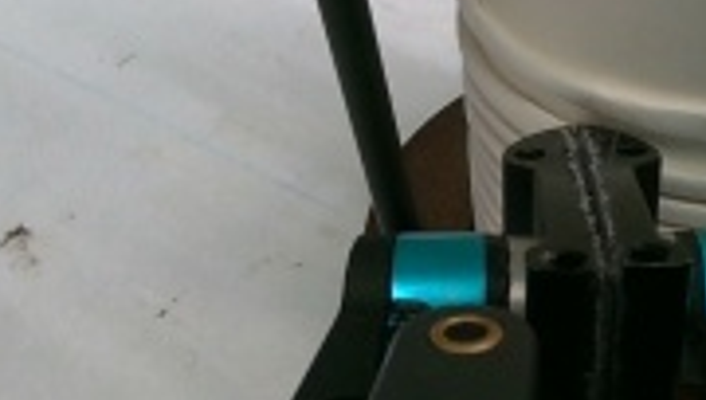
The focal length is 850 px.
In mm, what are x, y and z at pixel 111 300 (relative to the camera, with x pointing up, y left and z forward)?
(-19, 44, 169)

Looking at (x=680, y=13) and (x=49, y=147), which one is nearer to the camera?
(x=680, y=13)

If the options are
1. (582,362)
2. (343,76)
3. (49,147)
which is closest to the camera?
(582,362)

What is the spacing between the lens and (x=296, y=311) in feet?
0.519

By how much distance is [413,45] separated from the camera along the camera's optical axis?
20.9cm

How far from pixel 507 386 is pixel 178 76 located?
16.8 centimetres

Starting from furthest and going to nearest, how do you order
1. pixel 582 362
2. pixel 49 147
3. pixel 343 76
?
pixel 49 147 > pixel 343 76 > pixel 582 362

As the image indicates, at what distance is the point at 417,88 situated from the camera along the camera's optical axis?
19.7 cm

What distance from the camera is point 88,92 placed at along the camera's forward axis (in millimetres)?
216

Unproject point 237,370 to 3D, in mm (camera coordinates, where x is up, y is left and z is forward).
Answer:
(-30, 19, 152)

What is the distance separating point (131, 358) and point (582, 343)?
0.101 metres

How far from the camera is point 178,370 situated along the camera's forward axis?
6.06 inches

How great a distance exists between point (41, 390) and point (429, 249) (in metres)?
0.098

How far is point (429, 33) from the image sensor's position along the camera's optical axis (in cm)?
21.2

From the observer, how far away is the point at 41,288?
0.174 m

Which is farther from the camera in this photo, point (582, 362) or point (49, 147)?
point (49, 147)

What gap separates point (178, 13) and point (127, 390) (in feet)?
0.379

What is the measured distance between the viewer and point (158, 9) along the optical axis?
23.8 cm

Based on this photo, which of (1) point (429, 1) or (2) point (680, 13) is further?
(1) point (429, 1)

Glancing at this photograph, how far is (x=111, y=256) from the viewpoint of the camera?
0.579 ft

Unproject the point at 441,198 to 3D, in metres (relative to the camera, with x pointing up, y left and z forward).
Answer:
(0.000, -0.017, 0.157)

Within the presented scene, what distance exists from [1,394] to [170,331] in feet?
0.097
